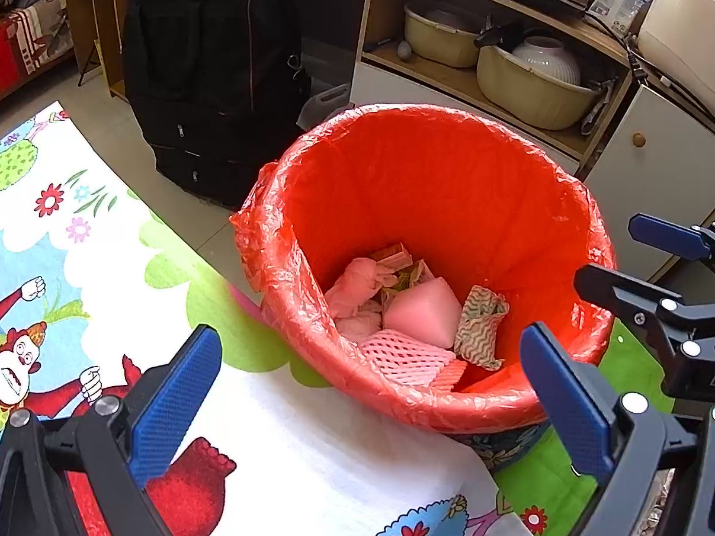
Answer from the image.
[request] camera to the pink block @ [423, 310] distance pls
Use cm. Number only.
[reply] 36.1
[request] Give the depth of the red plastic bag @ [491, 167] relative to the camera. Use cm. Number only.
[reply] 32.7
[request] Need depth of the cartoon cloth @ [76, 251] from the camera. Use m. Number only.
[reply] 0.210
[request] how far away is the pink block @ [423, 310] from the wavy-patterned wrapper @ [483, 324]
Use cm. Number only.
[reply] 6.2
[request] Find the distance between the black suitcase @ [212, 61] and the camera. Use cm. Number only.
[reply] 68.4
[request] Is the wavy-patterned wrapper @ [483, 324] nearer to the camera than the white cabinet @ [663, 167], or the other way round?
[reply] wavy-patterned wrapper
